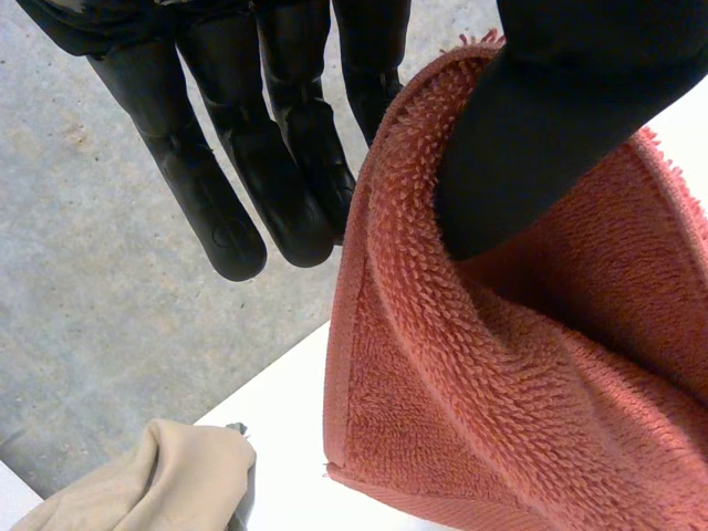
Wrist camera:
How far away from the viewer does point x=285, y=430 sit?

approximately 45.0 centimeters

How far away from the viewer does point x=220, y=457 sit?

approximately 39.7 centimeters

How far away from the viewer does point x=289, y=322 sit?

approximately 67.4 centimeters

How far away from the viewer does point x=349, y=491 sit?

approximately 31.9 centimeters

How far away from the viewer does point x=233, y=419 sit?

approximately 55.6 centimeters

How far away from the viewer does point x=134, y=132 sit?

approximately 58.3 centimeters

